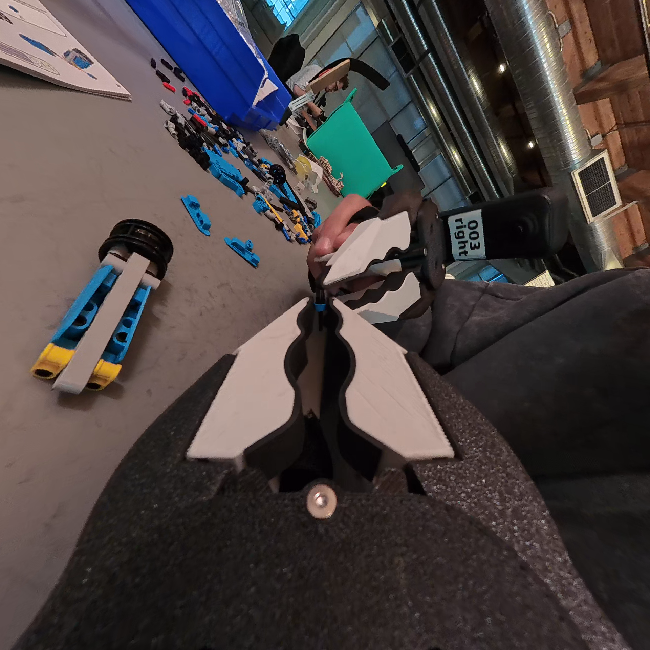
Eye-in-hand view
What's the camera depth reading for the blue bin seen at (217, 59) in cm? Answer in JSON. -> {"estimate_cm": 40.9}
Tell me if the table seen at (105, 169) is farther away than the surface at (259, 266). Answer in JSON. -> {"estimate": false}
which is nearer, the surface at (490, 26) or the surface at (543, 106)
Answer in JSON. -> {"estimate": "surface at (543, 106)"}
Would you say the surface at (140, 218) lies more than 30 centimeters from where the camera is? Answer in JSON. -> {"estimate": false}
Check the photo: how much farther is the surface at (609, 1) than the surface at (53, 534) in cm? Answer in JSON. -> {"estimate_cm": 241.3}
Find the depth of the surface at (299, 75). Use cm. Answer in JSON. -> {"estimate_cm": 255.7}
